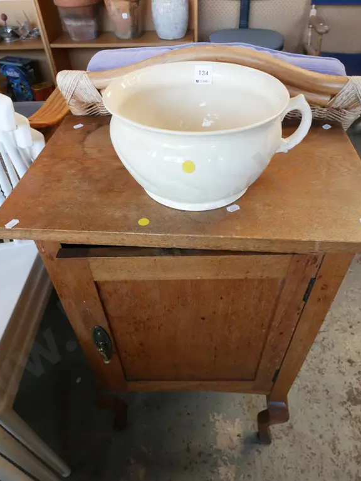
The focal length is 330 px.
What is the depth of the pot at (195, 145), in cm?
48.8
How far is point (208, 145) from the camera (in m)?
0.421
